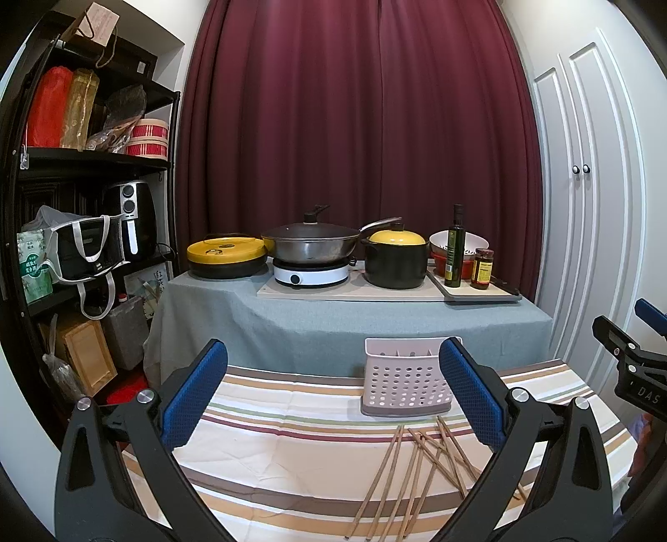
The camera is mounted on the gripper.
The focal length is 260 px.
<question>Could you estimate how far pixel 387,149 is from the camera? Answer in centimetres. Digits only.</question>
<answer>101.1</answer>
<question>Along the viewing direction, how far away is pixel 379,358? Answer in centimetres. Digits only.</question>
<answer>40.3</answer>
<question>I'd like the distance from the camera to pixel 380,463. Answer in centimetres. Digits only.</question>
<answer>32.0</answer>
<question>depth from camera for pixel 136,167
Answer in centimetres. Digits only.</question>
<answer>71.5</answer>
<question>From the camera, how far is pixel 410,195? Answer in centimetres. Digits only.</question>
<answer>106.7</answer>
